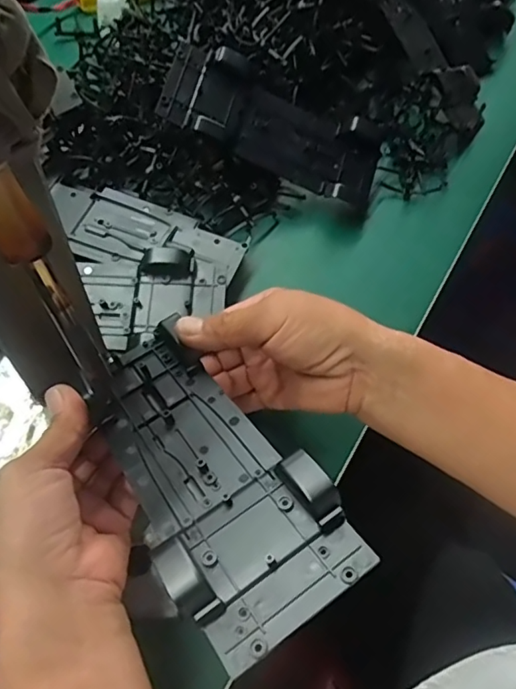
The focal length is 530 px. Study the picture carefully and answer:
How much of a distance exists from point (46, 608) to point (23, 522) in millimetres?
37

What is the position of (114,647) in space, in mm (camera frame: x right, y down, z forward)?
(-63, 132, 232)

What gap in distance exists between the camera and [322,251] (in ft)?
1.540

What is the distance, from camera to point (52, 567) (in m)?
0.229

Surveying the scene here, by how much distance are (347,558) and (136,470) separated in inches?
4.55

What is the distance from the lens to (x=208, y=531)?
0.236 m

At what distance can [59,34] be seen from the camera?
0.598 metres

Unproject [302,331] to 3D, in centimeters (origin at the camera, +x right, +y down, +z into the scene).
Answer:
(2.4, -0.7, 28.5)

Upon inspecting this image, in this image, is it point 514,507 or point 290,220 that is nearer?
point 514,507

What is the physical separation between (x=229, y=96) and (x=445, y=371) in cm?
28.9

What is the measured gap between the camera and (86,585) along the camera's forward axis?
0.770 feet

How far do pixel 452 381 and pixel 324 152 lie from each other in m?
0.263

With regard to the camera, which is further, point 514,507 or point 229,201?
point 229,201

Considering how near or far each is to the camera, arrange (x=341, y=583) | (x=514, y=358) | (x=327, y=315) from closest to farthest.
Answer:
(x=341, y=583), (x=327, y=315), (x=514, y=358)

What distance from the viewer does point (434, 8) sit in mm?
589

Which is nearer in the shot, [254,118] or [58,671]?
[58,671]

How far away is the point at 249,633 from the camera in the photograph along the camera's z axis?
20.2 cm

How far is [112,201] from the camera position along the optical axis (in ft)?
1.414

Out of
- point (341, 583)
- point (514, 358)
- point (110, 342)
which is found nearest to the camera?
point (341, 583)

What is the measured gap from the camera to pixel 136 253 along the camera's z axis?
406 millimetres

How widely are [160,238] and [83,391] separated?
0.163 m

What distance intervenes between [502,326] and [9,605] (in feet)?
3.762

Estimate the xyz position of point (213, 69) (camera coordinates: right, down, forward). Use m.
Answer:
(-0.036, -0.223, 0.432)
